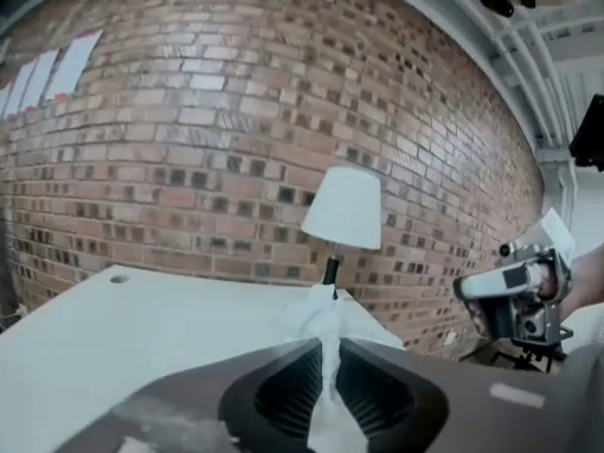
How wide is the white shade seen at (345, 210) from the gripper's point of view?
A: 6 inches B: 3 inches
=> A: 6 inches
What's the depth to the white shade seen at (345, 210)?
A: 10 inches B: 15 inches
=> B: 15 inches
